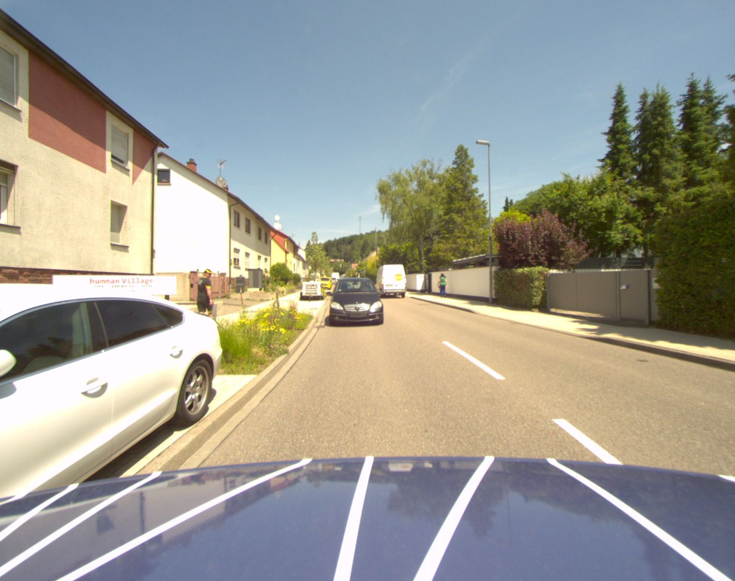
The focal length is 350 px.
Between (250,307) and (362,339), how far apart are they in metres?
12.2

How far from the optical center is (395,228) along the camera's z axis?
123 feet

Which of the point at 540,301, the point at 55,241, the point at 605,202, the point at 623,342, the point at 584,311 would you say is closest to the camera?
the point at 623,342

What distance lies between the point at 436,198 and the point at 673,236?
95.0ft

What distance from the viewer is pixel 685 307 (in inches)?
309

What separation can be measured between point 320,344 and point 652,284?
887 centimetres

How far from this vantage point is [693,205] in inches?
672

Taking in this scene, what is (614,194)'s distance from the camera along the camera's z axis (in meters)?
19.1

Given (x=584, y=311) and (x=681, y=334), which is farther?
(x=584, y=311)

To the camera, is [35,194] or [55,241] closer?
[35,194]

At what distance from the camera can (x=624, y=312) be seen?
10.4 metres

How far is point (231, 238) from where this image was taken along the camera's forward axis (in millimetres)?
25151

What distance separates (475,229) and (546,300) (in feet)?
45.7

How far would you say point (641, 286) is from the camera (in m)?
9.71

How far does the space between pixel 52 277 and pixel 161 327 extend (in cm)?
893

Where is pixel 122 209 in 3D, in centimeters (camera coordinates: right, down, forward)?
(-868, -288, 1256)

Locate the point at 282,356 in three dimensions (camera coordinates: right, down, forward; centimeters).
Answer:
(-166, 129, 706)

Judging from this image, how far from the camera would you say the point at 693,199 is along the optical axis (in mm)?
17500

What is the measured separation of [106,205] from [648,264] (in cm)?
2422

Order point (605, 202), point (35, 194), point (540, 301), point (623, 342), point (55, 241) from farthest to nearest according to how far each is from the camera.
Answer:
point (605, 202), point (540, 301), point (55, 241), point (35, 194), point (623, 342)

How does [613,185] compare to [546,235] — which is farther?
[613,185]

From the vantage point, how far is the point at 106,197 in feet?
37.8

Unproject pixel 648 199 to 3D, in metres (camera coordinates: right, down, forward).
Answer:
(14.27, -4.62, 17.67)
